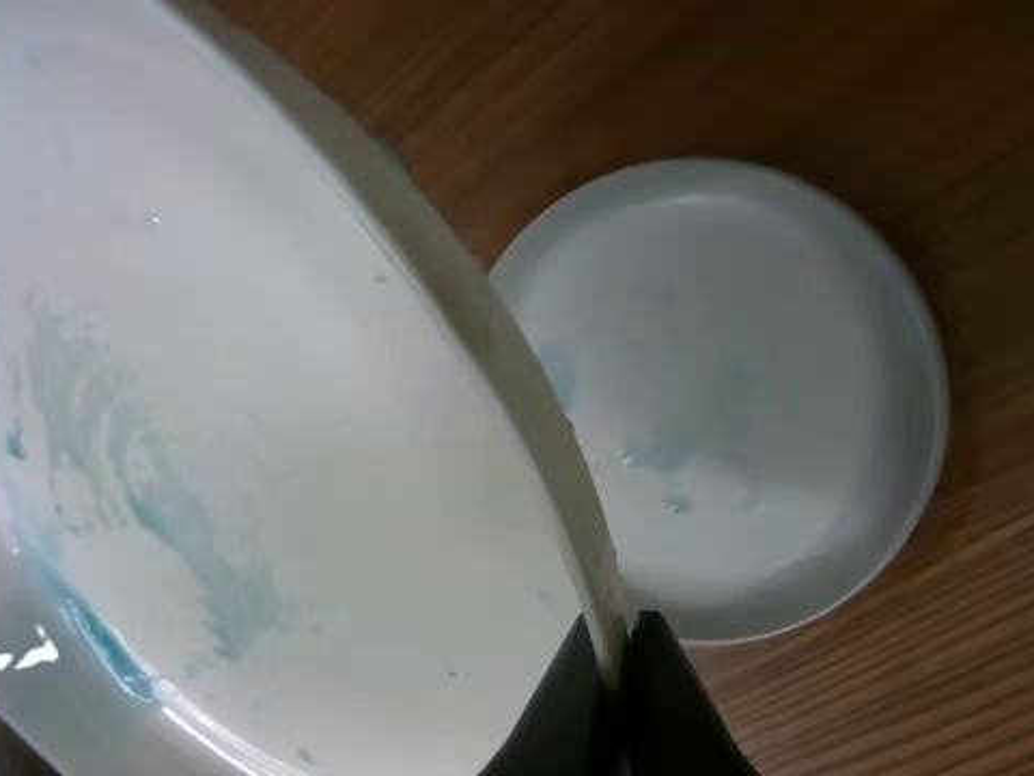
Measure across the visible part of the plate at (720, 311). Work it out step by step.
Real span ≈ 18.2 cm
Edges: (651, 165), (844, 598)
Apparent span = sqrt((844 - 651)^2 + (598 - 165)^2) = 474 px
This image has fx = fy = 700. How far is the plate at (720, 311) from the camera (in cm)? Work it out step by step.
Distance = focal length * real span / apparent span = 700 * 18.2 / 474 = 26.9 cm
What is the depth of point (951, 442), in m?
0.260
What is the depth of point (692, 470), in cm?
28.2
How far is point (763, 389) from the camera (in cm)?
27.3
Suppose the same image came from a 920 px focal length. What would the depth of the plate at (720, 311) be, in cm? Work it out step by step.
Distance = focal length * real span / apparent span = 920 * 18.2 / 474 = 35.3 cm
